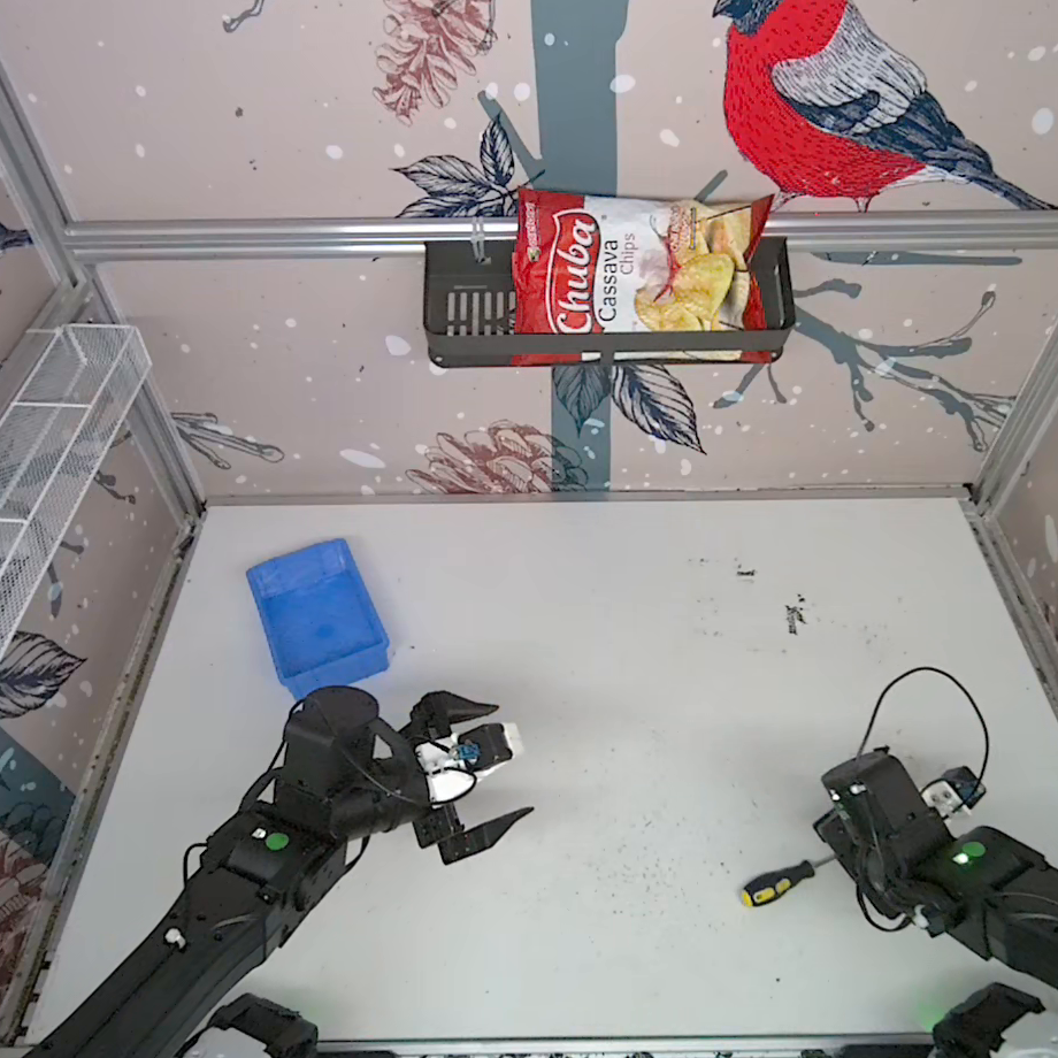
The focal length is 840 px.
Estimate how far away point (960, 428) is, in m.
1.194
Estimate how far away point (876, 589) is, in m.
1.131
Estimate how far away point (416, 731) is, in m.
0.713
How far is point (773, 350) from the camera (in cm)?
92.2
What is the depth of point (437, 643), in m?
1.072
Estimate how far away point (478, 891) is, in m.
0.870
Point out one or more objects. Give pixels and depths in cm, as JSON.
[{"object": "red cassava chips bag", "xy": [582, 262], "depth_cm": 88.9}]
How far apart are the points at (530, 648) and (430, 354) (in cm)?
38.3
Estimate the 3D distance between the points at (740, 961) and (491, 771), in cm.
37.6
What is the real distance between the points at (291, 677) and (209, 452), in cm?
42.8
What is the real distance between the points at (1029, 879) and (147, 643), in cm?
104.4
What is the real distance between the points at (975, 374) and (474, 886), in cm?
90.9
